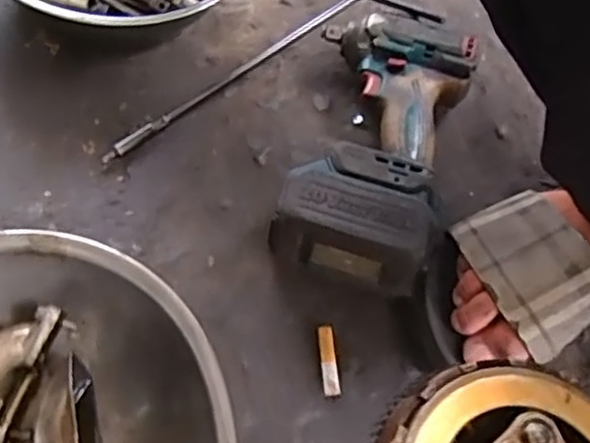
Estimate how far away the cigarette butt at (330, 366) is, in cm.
48.0
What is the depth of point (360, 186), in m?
0.507
